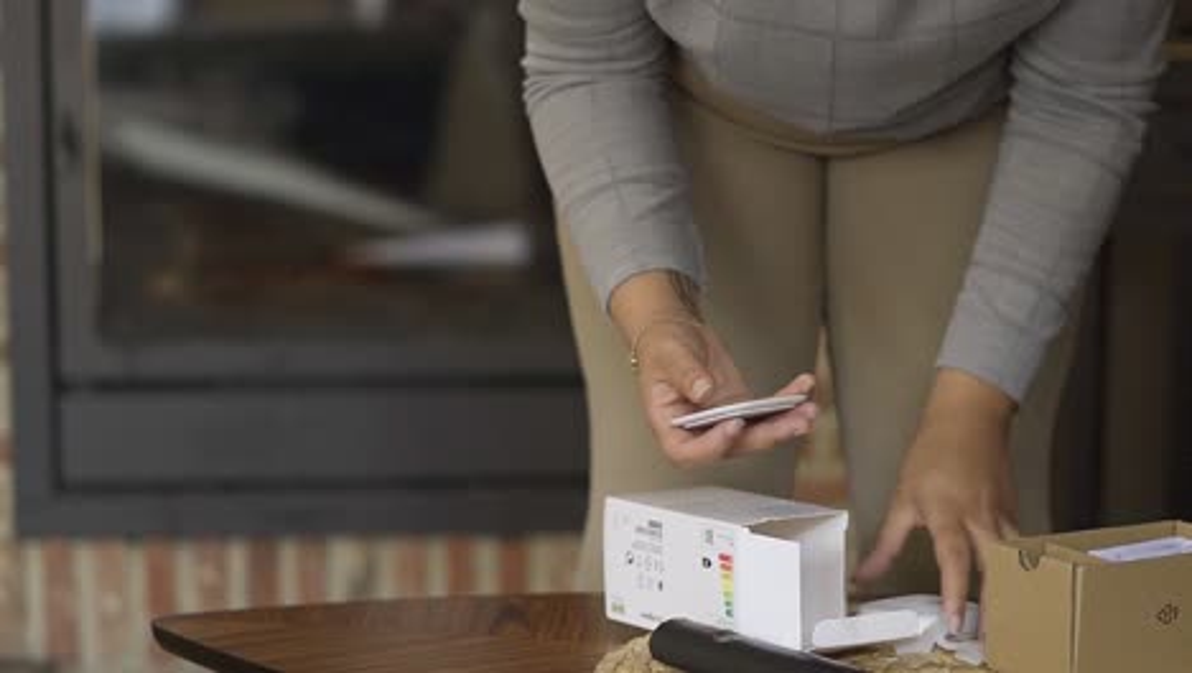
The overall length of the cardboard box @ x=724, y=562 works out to 15 centimetres.
